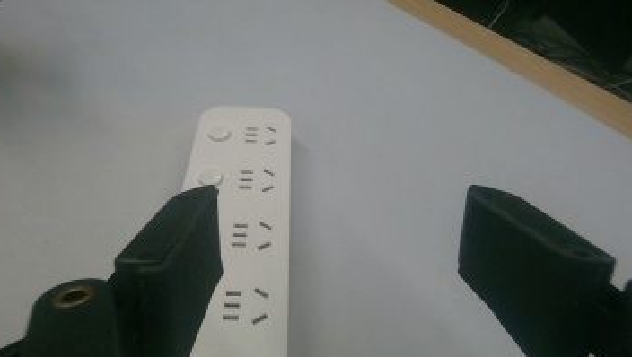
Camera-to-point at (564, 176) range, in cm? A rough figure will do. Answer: 33 centimetres, roughly.
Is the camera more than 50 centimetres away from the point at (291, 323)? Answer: no
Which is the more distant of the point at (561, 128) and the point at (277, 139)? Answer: The point at (561, 128) is the more distant one.
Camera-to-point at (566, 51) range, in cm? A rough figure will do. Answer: Looks like 176 centimetres.
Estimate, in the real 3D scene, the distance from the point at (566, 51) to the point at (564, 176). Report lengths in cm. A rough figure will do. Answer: I get 177 centimetres.
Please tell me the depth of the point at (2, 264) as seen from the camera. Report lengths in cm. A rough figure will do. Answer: Close to 22 centimetres.
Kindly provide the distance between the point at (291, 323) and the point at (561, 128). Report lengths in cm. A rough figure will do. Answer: That's roughly 32 centimetres.
